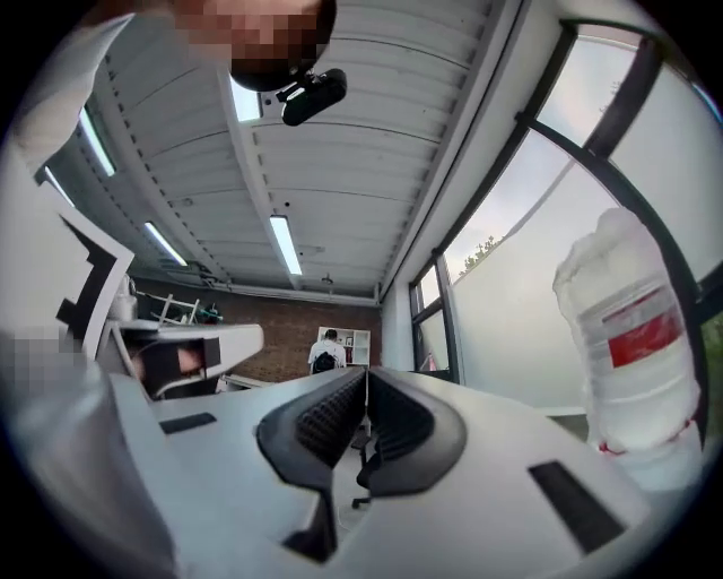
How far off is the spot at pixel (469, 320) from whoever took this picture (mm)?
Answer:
Approx. 1475 millimetres
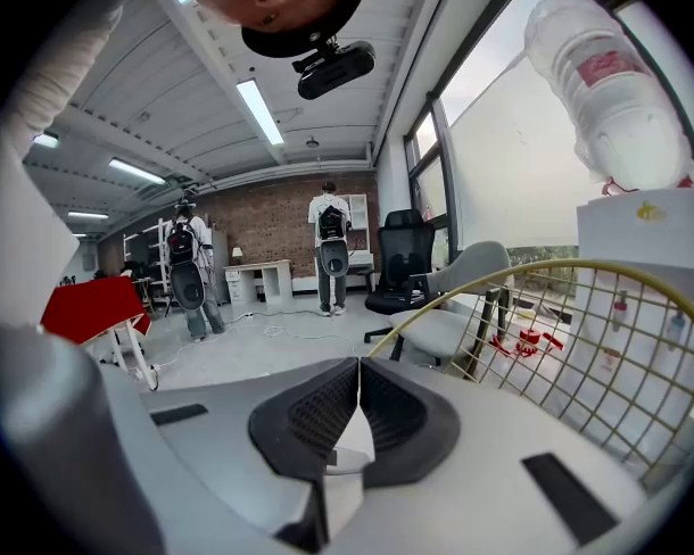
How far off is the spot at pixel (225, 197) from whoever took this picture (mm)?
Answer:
Approx. 3172 millimetres
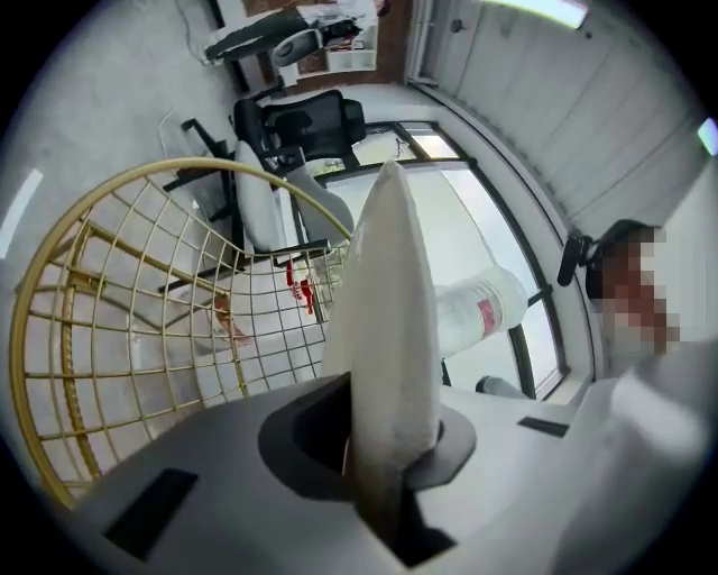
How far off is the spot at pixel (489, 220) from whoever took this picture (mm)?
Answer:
Approx. 1400 millimetres
